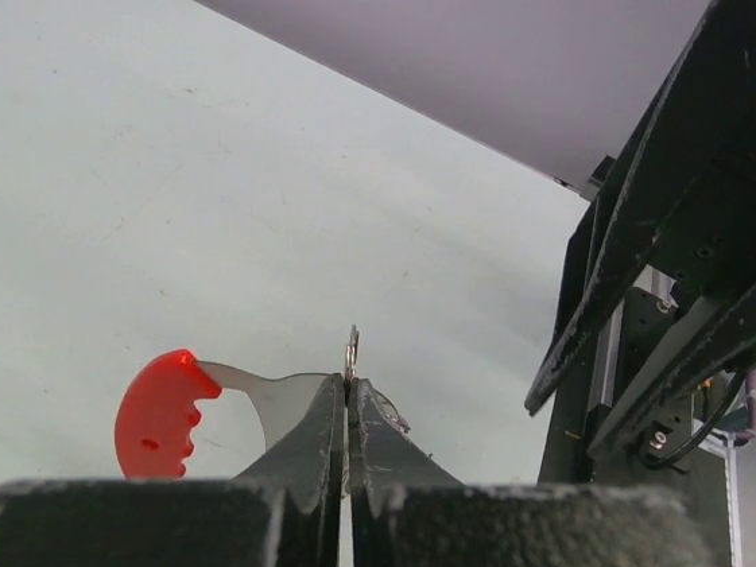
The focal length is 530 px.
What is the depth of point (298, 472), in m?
0.083
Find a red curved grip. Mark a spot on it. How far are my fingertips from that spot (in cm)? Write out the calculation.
Where the fingertips would meet: at (345, 389), depth ≈ 14.9 cm
Red curved grip: at (156, 416), depth ≈ 17.1 cm
Ahead = object depth - fingertip depth = 17.1 - 14.9 = 2.2 cm
Right of the fingertips ≈ -6.2 cm
Down from the fingertips ≈ 1.2 cm
Straight-line distance = √(ahead² + right² + down²) = √(2.2² + (-6.2)² + 1.2²) = 6.7 cm
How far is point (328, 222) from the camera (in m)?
0.499
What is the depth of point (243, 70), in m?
0.605
